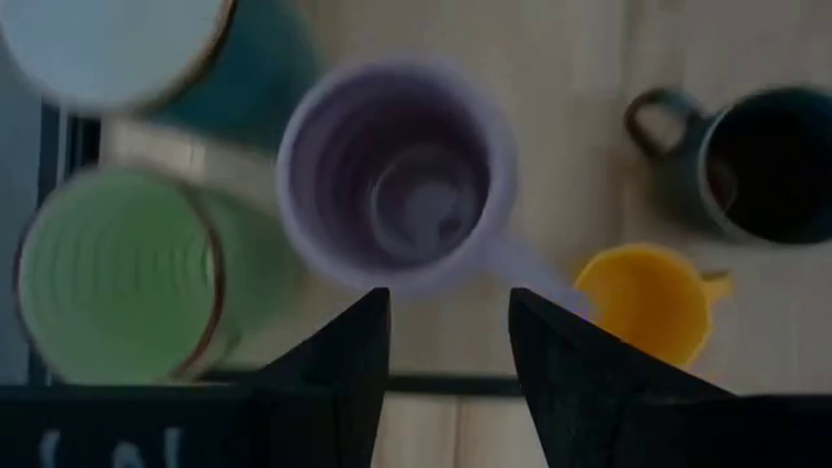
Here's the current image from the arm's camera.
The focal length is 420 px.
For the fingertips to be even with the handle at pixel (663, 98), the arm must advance 19.3 cm.
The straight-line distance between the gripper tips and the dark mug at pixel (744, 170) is 34.2 cm.
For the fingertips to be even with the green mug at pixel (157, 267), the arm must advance 5.4 cm.
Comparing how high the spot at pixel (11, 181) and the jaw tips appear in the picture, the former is higher.
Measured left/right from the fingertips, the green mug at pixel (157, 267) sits 11.3 cm left.
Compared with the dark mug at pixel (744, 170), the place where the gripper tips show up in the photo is lower.
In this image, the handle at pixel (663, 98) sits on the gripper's right.
